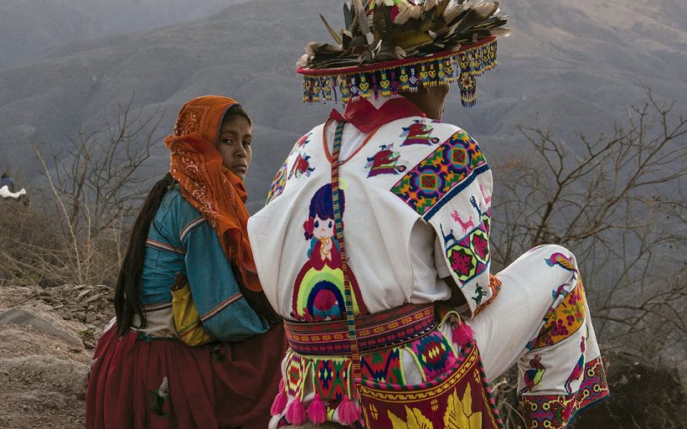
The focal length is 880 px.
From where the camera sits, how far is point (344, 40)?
2.36 m

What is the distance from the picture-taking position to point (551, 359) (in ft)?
8.01

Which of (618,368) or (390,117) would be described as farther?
(618,368)

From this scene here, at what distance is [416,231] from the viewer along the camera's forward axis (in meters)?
2.09

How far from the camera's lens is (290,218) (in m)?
2.22

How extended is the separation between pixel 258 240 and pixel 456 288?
519mm

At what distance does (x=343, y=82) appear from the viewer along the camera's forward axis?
90.9 inches

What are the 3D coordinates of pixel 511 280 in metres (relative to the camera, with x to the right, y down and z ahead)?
(0.45, 0.18, 2.37)

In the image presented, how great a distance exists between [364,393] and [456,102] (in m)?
47.2

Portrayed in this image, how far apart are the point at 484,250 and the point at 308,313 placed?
0.46 m

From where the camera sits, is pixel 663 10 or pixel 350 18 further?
pixel 663 10

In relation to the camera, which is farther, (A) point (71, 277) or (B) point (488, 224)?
(A) point (71, 277)

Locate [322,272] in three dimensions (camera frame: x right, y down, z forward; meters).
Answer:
(-0.05, 0.14, 2.16)

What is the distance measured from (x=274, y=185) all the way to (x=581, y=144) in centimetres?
4260

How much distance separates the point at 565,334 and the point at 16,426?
2.09 metres

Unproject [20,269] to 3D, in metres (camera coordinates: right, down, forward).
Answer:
(-2.48, 0.42, 6.97)

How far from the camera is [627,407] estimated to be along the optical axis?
827cm

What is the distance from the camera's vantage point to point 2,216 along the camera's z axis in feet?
30.2

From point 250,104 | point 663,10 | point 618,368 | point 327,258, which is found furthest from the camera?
point 663,10

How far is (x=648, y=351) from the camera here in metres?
9.48

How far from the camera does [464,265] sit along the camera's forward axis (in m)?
2.12

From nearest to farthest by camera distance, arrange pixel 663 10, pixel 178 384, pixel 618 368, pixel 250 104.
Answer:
1. pixel 178 384
2. pixel 618 368
3. pixel 250 104
4. pixel 663 10

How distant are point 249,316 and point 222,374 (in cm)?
23
